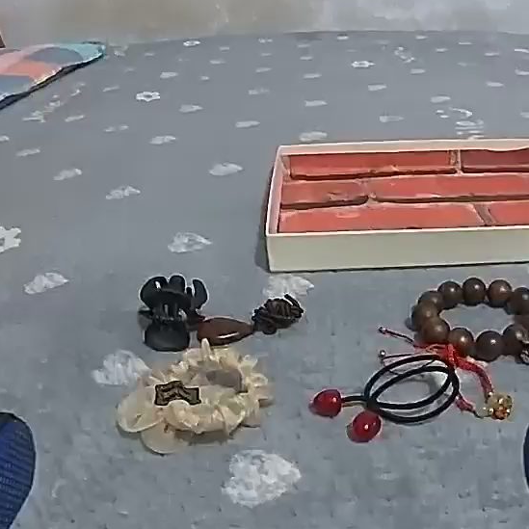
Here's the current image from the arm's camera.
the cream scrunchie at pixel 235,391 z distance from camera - 34.4 cm.
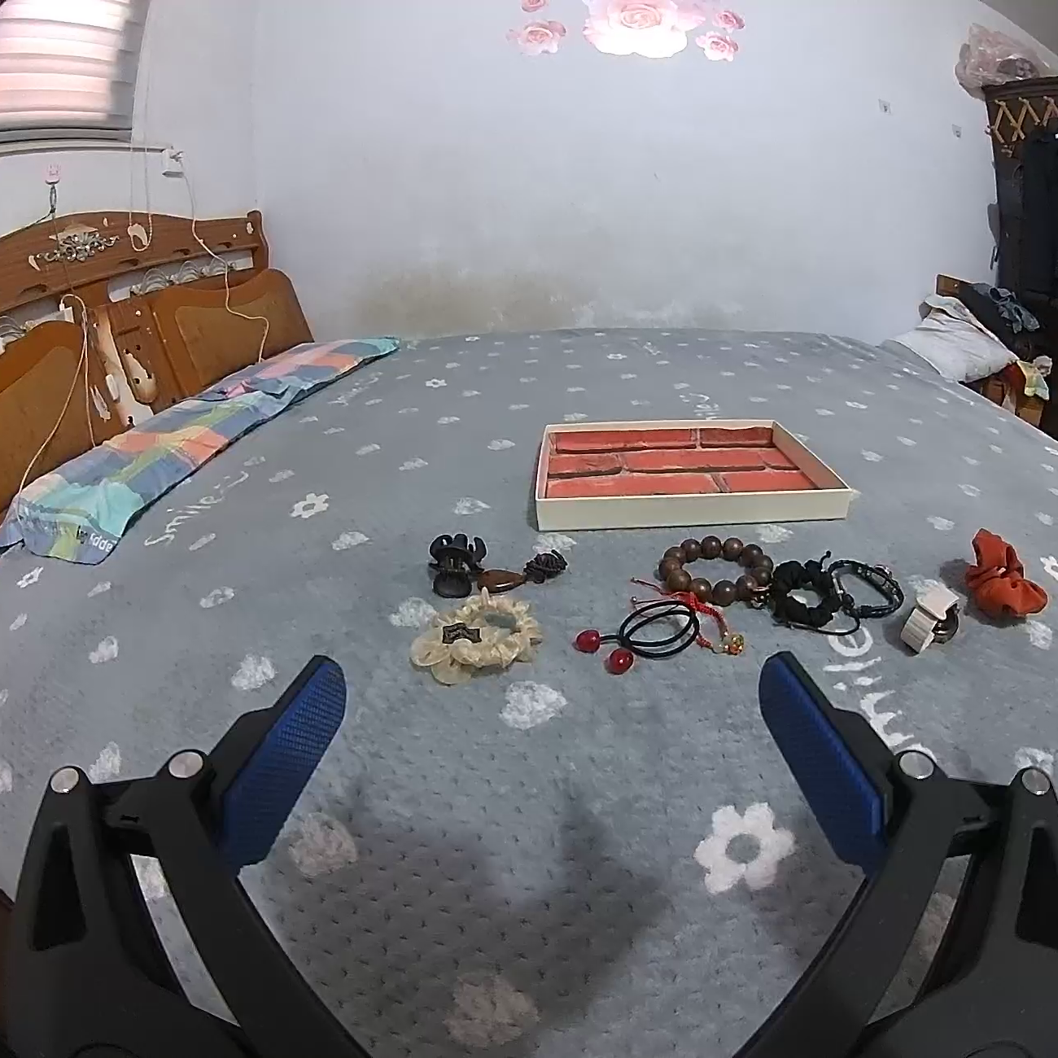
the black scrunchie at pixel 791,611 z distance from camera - 33.1 cm.
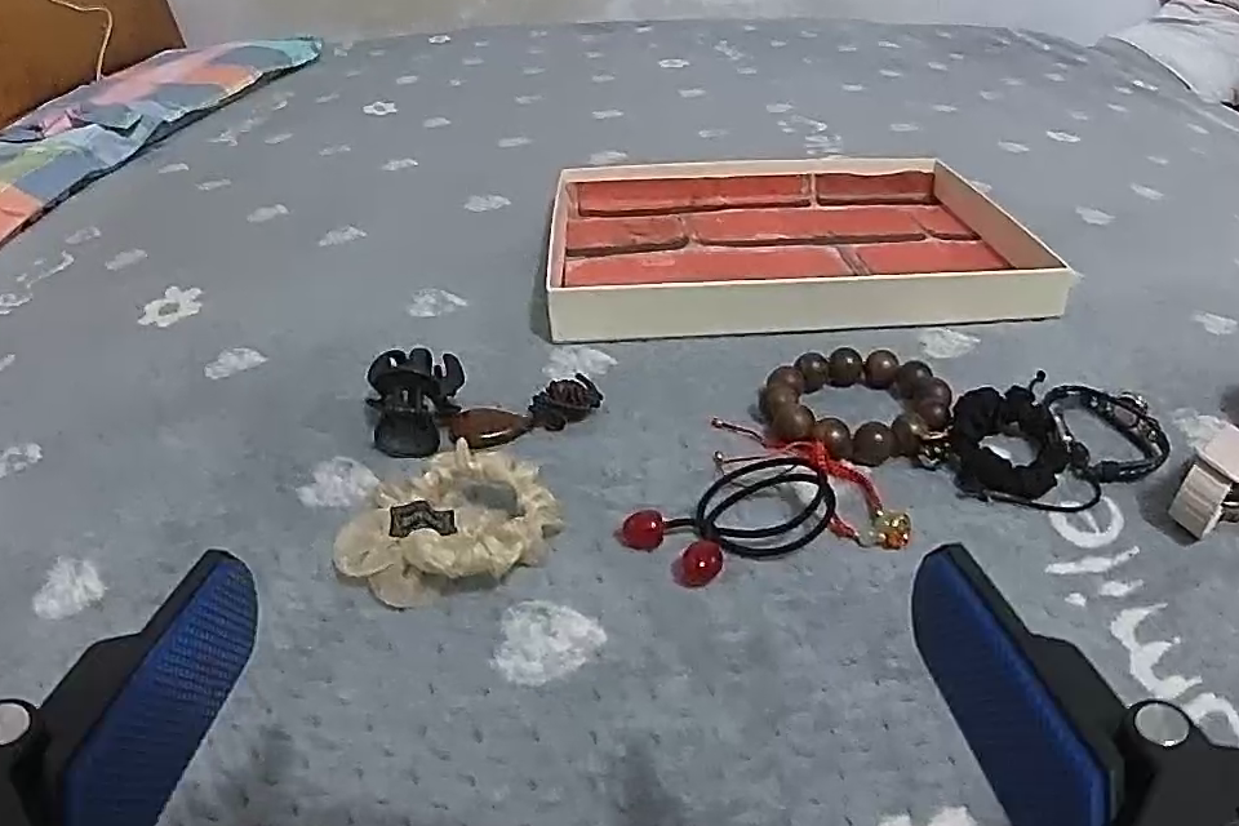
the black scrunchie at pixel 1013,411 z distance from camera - 33.4 cm.
